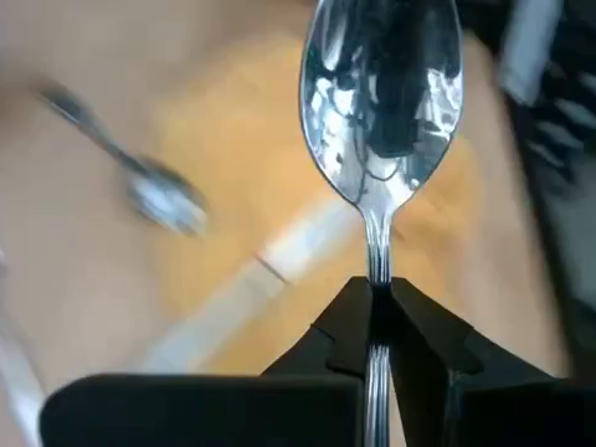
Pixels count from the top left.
Input: I want to know how far the shiny spoon at (381, 99) is from the camera. In centimeters, please.
Output: 10 cm
Input: Less than 4.8 cm from the camera: is that where the surface at (240, 412) is? (yes/no)
Output: yes
Input: Tell which is farther away: the surface at (380, 52) or the surface at (477, 311).
Output: the surface at (477, 311)
Input: Which one's nearer, the surface at (356, 198) or the surface at (240, 164)?
Output: the surface at (356, 198)
Input: Estimate how far from the lens the surface at (491, 294) is. In centimeters, please.
Output: 30 cm
